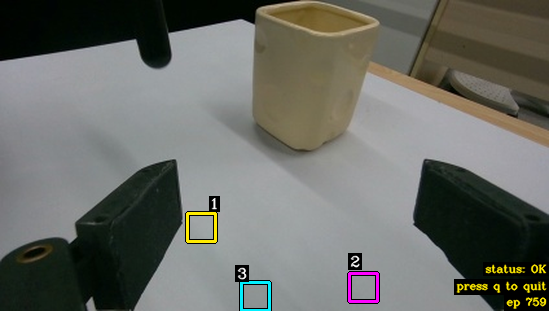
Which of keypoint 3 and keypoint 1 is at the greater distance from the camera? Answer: keypoint 1
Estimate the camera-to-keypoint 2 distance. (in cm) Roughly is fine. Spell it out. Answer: seventeen centimetres
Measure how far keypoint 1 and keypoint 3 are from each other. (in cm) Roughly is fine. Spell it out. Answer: six centimetres
